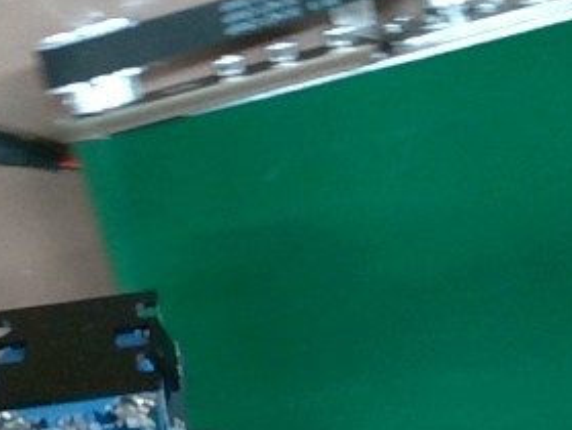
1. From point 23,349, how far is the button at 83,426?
About 23 mm
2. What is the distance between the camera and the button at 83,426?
About 127 mm
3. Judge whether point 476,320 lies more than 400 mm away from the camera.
Nope
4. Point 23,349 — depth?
About 141 mm
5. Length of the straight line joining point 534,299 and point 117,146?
About 116 mm
